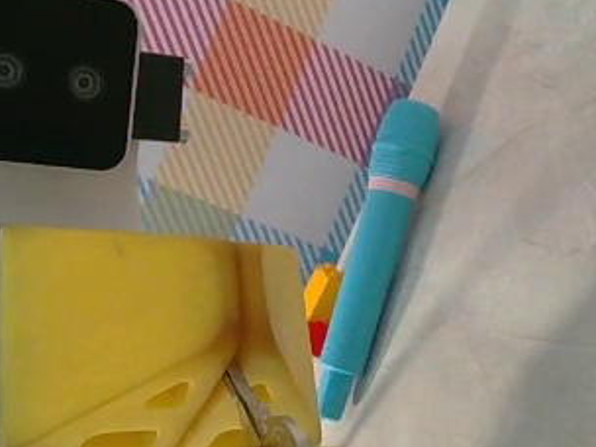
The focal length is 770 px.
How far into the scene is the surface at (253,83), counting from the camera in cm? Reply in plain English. 69.0 cm or so.
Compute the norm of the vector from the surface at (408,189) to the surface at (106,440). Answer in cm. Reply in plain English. That's roughly 46.8 cm.
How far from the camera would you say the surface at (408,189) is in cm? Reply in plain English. Estimated at 55.4 cm.
